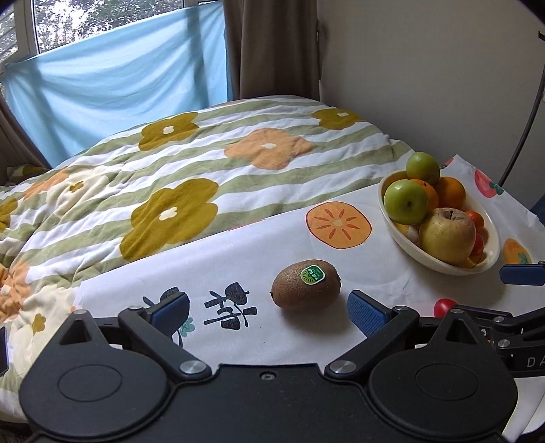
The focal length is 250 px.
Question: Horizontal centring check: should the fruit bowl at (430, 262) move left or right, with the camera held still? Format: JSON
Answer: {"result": "left"}

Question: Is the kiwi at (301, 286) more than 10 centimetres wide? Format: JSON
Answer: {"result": false}

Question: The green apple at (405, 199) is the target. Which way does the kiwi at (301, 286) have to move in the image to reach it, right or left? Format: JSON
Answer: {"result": "right"}

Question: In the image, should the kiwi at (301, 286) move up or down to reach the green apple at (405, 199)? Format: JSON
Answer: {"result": "up"}

